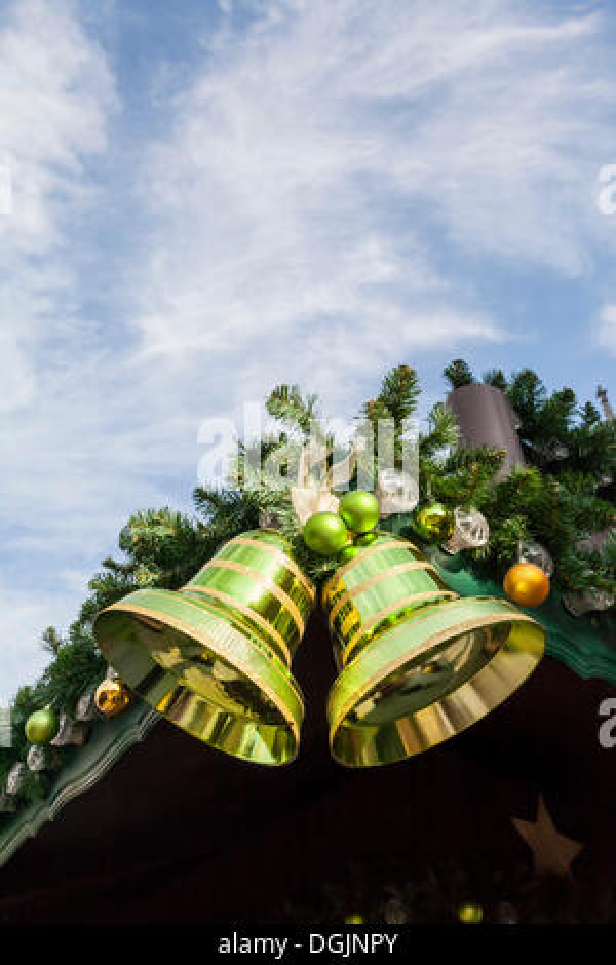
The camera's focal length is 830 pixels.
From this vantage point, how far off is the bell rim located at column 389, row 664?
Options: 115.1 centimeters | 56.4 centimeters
115.1 centimeters

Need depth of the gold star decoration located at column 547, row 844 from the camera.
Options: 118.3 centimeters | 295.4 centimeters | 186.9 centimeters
186.9 centimeters

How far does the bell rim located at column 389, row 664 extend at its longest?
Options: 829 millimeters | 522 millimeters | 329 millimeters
329 millimeters

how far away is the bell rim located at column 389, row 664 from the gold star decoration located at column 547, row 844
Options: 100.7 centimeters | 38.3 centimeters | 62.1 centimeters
100.7 centimeters

